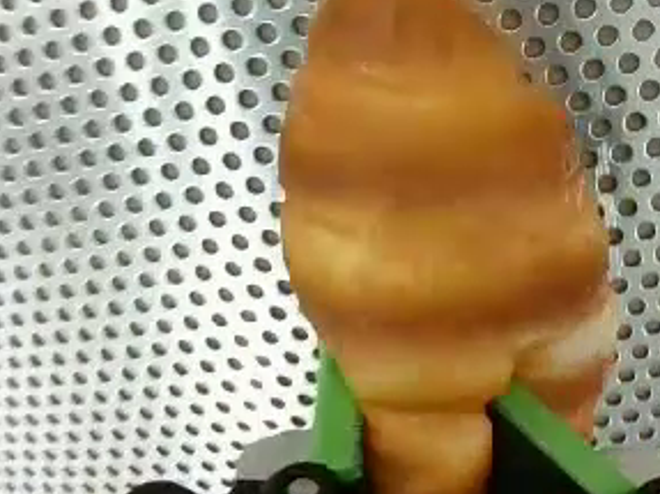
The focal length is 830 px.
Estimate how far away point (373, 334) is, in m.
0.116
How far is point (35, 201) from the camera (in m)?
0.201
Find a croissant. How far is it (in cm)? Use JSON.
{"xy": [442, 228], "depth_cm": 11.6}
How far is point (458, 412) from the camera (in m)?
0.120
